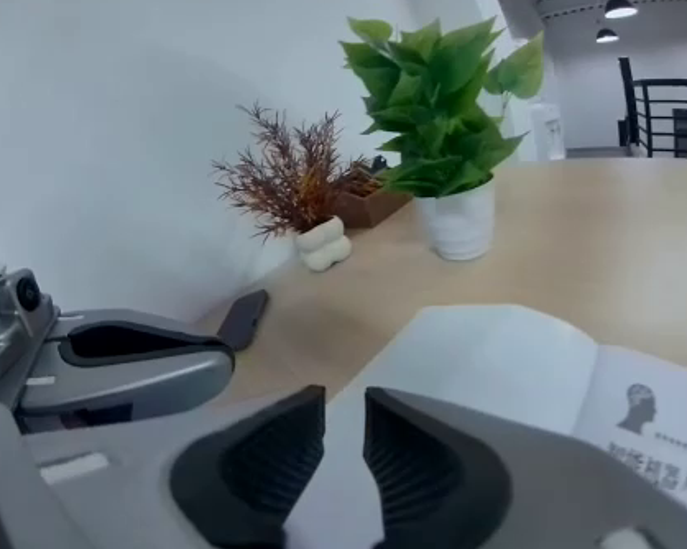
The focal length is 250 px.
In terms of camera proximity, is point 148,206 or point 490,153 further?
point 148,206

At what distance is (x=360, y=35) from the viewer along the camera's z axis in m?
0.173

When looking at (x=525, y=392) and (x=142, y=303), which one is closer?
(x=525, y=392)

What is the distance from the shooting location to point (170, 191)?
424mm

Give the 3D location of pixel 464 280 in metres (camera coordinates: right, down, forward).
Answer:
(0.144, 0.008, 0.278)

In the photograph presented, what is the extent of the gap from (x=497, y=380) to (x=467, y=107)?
24.9cm

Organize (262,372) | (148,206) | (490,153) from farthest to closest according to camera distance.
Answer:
(148,206) → (262,372) → (490,153)

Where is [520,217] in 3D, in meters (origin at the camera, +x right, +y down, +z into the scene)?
(0.282, -0.089, 0.338)

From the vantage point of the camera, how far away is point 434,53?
17.6 centimetres

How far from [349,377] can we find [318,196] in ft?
0.902

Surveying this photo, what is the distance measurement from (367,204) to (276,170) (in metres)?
0.226

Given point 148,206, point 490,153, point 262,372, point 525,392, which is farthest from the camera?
point 148,206

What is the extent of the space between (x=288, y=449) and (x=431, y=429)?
0.050 m

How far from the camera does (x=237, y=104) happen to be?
46.7 cm

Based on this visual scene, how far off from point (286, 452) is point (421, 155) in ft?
0.990

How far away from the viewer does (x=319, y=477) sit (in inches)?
6.09

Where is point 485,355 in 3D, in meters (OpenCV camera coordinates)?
(0.117, 0.068, 0.184)

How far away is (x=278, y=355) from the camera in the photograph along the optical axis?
296 millimetres

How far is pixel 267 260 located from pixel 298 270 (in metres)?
0.117

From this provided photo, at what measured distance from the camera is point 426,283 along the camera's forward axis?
303mm

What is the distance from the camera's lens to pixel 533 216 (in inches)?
12.84

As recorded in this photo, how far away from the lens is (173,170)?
419 millimetres

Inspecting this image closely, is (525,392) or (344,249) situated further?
(344,249)
